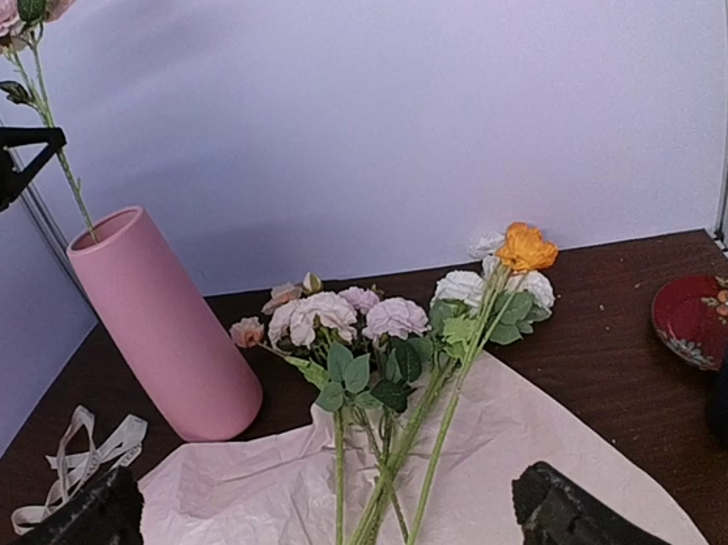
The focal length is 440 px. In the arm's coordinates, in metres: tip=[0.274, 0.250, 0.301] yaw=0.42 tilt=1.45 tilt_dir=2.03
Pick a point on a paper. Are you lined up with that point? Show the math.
Paper: pixel (233, 509)
Spot straight below the gripper: below the picture
Error right in the picture ≈ -0.172 m
Error up in the picture ≈ 0.139 m
Picture right, in the arm's axes = (cos(yaw), sin(yaw)) = (cos(0.42), sin(0.42)) = (0.913, 0.408)
Picture up, in the arm's axes = (-sin(yaw), cos(yaw)) = (-0.408, 0.913)
Move = error right × picture right + error up × picture up = -0.172 × (0.913, 0.408) + 0.139 × (-0.408, 0.913) = (-0.214, 0.057) m
New position = tip + move = (0.274, 0.250) + (-0.214, 0.057) = (0.060, 0.307) m
Length of the move = √((-0.214)² + 0.057²) = 0.221 m
Lined up (within 0.02 m)? 0.221 ≥ 0.02, so no
